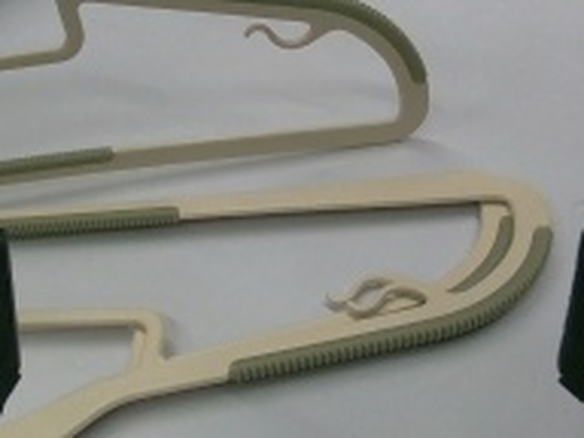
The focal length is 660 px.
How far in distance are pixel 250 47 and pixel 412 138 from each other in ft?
0.396

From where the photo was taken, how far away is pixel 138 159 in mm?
286

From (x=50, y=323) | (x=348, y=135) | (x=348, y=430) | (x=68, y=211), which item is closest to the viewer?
(x=348, y=430)

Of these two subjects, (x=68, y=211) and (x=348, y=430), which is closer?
(x=348, y=430)

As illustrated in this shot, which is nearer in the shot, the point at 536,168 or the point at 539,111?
the point at 536,168

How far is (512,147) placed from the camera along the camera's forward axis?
0.279 m

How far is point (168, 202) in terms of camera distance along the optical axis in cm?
26.3

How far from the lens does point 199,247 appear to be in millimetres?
252

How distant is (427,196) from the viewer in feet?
0.847

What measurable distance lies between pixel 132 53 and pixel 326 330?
0.232 meters

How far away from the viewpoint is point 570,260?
0.764 ft

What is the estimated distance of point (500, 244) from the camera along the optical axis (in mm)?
237

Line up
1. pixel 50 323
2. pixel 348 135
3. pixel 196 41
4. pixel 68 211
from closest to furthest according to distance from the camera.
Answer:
pixel 50 323 → pixel 68 211 → pixel 348 135 → pixel 196 41

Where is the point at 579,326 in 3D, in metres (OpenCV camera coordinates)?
(0.043, 0.016, 0.103)

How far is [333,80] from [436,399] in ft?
0.598

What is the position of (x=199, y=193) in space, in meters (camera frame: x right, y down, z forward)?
(-0.039, -0.011, 0.276)

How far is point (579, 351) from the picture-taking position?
104 mm

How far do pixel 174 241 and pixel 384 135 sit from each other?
0.330ft

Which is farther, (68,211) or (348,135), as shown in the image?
(348,135)

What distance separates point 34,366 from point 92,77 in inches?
7.59

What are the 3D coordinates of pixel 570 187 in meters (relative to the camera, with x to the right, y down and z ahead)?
(0.104, -0.012, 0.259)

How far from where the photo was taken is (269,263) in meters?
0.242
